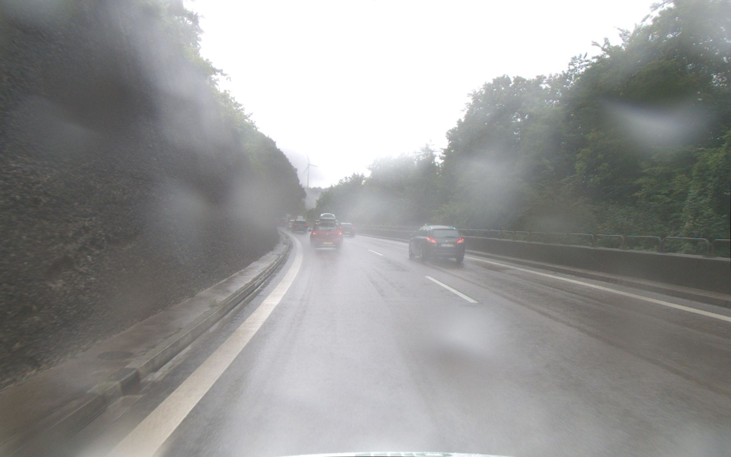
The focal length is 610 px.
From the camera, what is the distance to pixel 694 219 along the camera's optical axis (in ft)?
83.1

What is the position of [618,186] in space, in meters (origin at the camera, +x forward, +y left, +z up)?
(44.54, -17.91, 2.64)

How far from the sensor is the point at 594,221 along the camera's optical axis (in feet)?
122

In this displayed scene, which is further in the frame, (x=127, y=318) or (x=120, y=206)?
(x=120, y=206)

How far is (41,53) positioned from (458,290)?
9875mm

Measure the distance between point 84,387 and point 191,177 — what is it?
9147 millimetres

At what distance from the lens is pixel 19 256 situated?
570 centimetres

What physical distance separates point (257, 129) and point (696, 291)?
1776cm

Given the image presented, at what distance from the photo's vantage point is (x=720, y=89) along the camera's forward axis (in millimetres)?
40567

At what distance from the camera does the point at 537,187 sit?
1980 inches

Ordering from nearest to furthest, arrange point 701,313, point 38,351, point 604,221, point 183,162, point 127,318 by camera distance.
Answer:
point 38,351, point 127,318, point 701,313, point 183,162, point 604,221

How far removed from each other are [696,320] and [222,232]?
10953mm

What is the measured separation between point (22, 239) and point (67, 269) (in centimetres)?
95

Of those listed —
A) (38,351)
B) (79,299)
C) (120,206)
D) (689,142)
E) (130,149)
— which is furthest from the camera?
(689,142)

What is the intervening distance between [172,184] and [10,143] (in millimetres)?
5645

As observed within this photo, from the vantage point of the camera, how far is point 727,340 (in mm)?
8569

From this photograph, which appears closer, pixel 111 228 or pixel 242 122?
pixel 111 228

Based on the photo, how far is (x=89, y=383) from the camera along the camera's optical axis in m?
5.42

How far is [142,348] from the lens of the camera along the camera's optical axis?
6882 mm

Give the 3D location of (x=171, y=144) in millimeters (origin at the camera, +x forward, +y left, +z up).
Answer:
(12471, 4046, 1557)

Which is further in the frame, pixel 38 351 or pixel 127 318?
pixel 127 318

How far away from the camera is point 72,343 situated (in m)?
6.12

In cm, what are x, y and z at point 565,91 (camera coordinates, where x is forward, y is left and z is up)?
(4820, -1519, 994)
